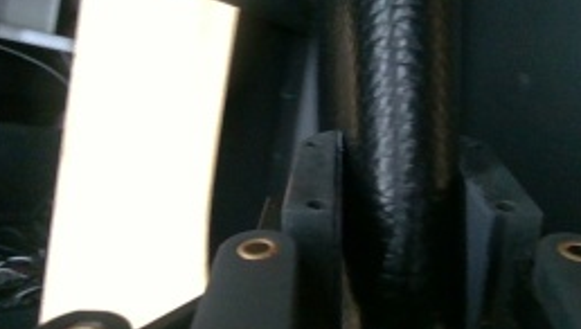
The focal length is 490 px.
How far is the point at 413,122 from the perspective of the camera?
89 millimetres

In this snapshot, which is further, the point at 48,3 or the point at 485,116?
the point at 48,3

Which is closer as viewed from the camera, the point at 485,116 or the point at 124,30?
the point at 485,116

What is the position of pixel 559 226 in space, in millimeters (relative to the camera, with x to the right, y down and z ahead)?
(73, 17, 126)

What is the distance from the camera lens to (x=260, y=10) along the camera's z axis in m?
0.166

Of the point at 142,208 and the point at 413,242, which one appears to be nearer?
the point at 413,242

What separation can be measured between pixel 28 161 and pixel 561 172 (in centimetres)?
169.8

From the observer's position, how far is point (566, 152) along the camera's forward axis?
4.92 inches

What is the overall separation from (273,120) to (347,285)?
0.357 ft

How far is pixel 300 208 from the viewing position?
8.1 cm

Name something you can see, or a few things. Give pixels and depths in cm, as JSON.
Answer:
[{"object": "upright post", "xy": [395, 100], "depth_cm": 9.0}]

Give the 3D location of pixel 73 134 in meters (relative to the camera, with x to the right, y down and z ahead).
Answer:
(-0.146, -0.021, 0.347)

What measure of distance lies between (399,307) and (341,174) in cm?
2.8

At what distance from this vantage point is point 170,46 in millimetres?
266

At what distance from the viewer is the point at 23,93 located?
5.209ft

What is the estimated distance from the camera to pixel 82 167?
13.16 inches

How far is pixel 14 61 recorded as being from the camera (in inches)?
61.14

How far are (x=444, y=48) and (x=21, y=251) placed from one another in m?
1.848
